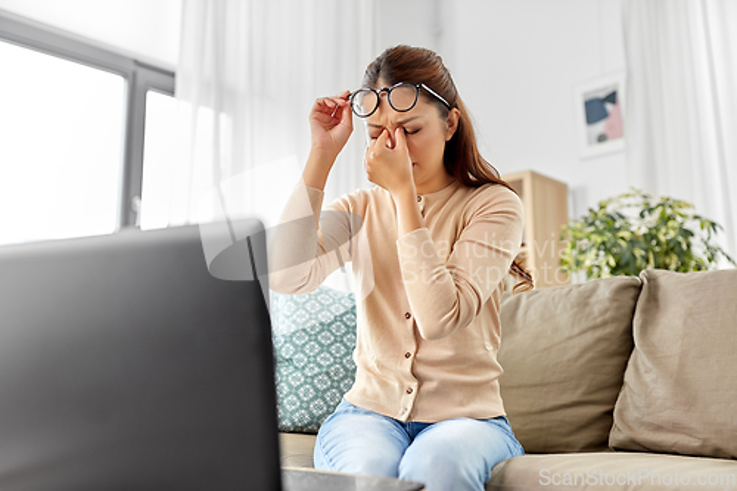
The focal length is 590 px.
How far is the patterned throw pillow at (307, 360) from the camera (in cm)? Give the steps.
Endpoints: (305, 294), (315, 433)
Physical span ≈ 37.4 cm
Apparent span = √((315 − 305)² + (433 − 294)²) = 139 px
Depth = focal length × physical span / apparent span = 590 × 37.4 / 139 = 158.7 cm
